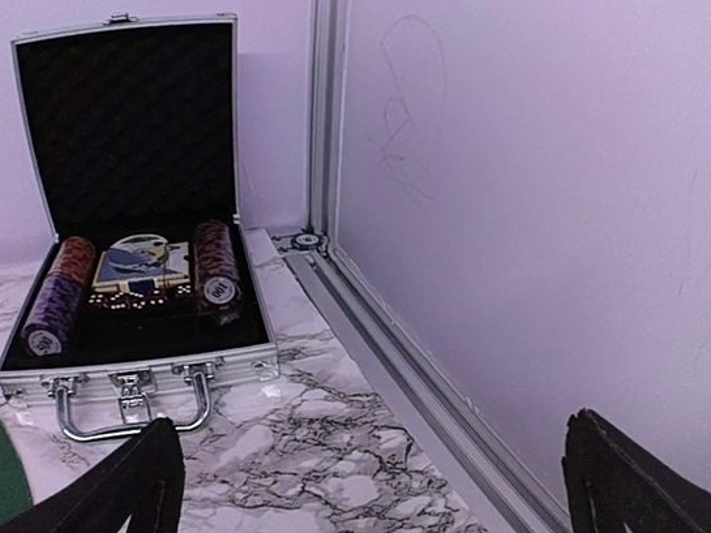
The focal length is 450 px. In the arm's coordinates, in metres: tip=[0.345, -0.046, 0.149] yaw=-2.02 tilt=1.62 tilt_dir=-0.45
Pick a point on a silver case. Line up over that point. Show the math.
Silver case: at (128, 147)
Where the gripper would land: below the image
Offset right in the image ≈ -0.219 m
Offset up in the image ≈ 0.297 m
Image right, in the arm's axes = (cos(yaw), sin(yaw)) = (cos(-2.02), sin(-2.02)) = (-0.434, -0.901)
Image up, in the arm's axes = (-sin(yaw), cos(yaw)) = (0.901, -0.434)
Move = offset right · image right + offset up · image up = -0.219 · (-0.434, -0.901) + 0.297 · (0.901, -0.434) = (0.363, 0.068) m
Target = tip + move = (0.345, -0.046) + (0.363, 0.068) = (0.708, 0.022) m
Distance to move = √(0.363² + 0.068²) = 0.369 m
Lined up already (within 0.02 m)? 0.369 ≥ 0.02, so no
